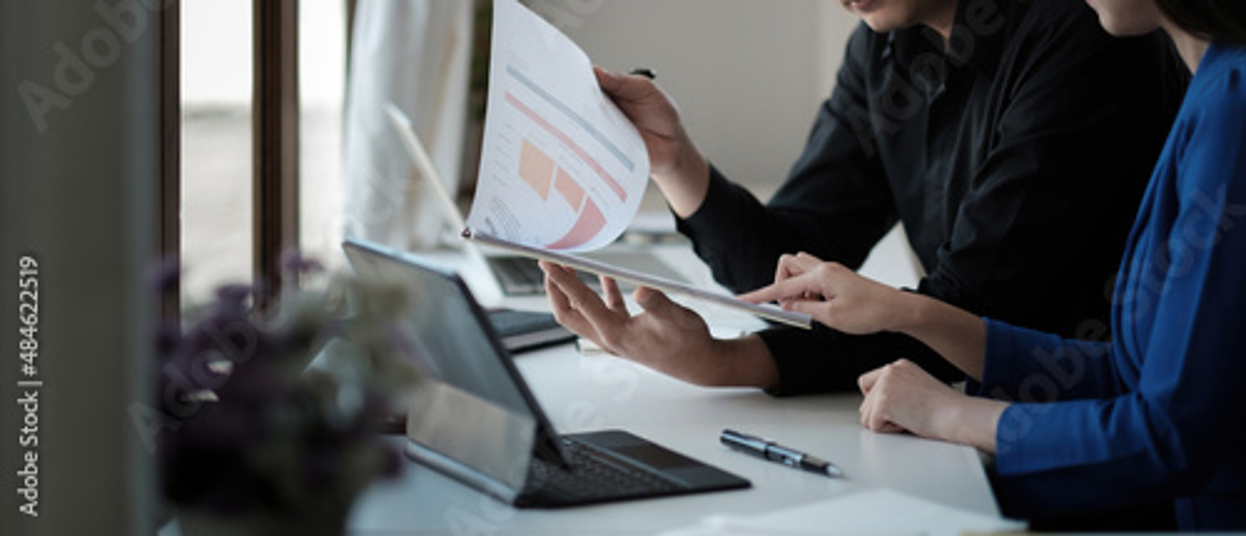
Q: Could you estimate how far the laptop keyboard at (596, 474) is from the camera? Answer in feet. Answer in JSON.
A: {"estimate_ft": 6.6}
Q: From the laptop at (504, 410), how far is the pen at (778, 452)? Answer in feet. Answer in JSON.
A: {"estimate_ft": 1.0}
